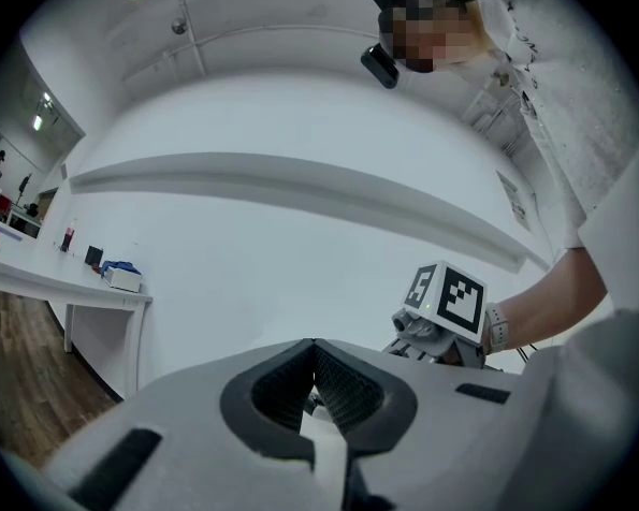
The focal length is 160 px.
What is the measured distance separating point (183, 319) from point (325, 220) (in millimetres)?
784

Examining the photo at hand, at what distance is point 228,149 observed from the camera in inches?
24.64

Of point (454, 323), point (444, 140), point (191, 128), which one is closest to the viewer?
point (454, 323)

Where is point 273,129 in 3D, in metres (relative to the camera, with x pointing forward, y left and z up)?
(0.698, 0.230, 0.653)

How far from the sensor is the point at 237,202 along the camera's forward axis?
0.73 metres

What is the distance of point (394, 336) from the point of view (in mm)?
620

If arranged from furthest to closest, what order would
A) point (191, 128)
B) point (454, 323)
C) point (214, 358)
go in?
point (191, 128)
point (214, 358)
point (454, 323)

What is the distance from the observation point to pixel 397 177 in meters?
0.67

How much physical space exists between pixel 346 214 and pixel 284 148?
0.42m

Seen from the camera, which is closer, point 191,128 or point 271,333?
point 271,333

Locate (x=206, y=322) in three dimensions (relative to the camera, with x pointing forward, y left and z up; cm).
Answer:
(55.4, 46.5, -27.7)

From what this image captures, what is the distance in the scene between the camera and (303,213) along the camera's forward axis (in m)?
0.74

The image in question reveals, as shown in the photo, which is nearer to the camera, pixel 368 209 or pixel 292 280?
pixel 292 280

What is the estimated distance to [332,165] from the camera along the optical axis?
64.7cm

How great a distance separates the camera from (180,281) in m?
0.58

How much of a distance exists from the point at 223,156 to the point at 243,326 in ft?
2.57

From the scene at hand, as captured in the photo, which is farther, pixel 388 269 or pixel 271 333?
pixel 388 269

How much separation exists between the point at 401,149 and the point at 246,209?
873 millimetres

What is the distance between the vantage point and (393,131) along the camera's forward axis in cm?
81.1

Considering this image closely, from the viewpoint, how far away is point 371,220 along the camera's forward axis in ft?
2.54

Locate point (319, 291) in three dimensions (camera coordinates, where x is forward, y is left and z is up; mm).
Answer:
(646, 0, -146)

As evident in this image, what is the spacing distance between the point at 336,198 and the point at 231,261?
22.82 inches

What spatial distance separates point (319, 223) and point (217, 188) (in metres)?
0.58
